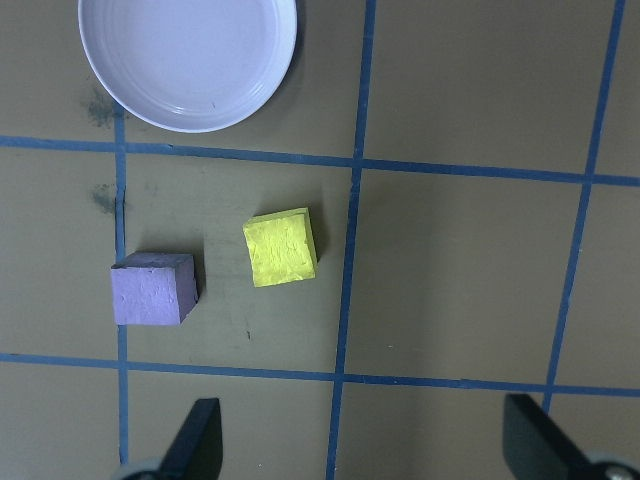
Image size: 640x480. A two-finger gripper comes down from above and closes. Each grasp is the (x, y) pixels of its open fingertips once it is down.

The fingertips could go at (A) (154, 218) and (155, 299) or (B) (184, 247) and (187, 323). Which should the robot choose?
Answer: B

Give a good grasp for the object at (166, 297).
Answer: [[149, 243], [153, 327]]

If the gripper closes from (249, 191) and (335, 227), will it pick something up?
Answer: No

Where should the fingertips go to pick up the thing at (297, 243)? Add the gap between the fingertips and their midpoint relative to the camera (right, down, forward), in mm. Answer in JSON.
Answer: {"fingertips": [[241, 254], [321, 237]], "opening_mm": 81, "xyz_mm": [-43, 9, 459]}

